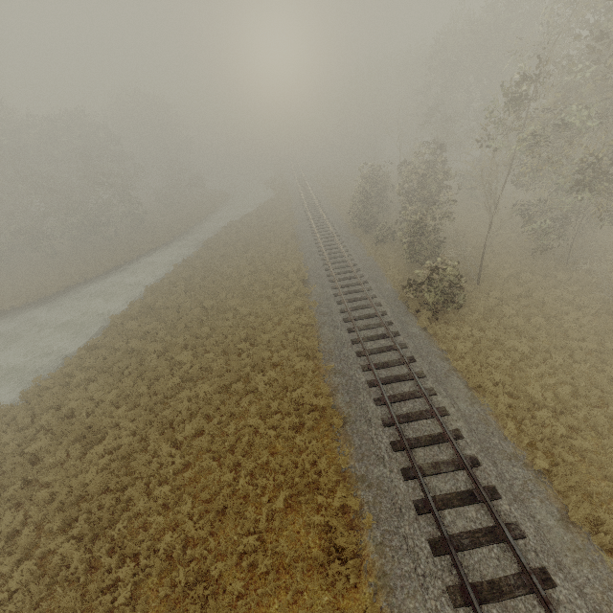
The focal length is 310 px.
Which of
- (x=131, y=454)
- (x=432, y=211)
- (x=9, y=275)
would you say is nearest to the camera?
(x=131, y=454)

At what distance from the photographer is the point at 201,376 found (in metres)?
15.9

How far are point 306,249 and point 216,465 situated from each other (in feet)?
65.4

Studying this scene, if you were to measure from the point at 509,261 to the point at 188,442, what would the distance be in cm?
2240

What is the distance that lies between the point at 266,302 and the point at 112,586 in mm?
15329

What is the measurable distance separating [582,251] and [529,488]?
17.3 meters

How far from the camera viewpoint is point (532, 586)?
7.23 metres

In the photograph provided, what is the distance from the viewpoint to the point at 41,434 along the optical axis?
14.1 meters

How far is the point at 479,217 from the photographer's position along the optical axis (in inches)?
1114

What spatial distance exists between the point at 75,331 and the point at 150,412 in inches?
515

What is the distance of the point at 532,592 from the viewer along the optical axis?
716 centimetres

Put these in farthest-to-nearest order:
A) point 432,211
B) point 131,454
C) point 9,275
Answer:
point 9,275, point 432,211, point 131,454

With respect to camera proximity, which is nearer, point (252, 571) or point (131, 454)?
point (252, 571)

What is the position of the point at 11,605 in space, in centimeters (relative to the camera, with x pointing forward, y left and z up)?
(855, 825, -835)

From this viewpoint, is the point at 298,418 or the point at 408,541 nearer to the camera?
the point at 408,541

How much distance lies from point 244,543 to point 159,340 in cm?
1366

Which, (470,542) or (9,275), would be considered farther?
(9,275)

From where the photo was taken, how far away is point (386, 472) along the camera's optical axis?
33.1ft

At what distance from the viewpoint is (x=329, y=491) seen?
10.3m

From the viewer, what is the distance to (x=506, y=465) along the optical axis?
9.81m

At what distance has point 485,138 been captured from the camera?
29.8 metres
